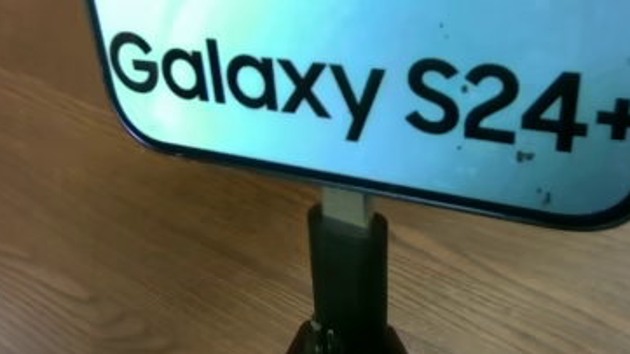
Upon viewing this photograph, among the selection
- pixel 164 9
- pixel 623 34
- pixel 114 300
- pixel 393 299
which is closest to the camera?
pixel 623 34

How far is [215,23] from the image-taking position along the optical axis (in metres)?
0.071

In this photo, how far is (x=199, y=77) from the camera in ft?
0.248

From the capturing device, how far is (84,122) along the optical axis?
0.607m

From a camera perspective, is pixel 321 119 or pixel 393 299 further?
pixel 393 299

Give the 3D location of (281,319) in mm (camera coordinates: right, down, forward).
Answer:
(-25, 115, 467)

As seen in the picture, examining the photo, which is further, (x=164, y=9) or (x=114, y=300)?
(x=114, y=300)

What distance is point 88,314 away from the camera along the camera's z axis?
54.2 cm

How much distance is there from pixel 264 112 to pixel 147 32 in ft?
0.064

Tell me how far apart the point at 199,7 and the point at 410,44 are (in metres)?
0.028

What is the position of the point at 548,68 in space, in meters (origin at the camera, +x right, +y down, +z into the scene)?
(0.024, -0.011, 0.055)

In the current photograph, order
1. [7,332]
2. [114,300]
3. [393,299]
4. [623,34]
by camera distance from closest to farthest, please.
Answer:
1. [623,34]
2. [393,299]
3. [114,300]
4. [7,332]

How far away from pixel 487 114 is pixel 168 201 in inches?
19.86

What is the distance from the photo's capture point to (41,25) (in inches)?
26.58

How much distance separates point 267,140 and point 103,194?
535 millimetres

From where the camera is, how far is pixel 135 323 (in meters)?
0.520

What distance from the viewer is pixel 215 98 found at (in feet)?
0.249

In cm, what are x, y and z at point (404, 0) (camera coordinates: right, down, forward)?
(1.0, -1.9, 5.9)

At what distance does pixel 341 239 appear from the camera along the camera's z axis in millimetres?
83

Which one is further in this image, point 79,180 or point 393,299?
point 79,180

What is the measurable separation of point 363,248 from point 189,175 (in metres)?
0.472

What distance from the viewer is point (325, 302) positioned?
0.086 m

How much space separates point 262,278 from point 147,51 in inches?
16.44
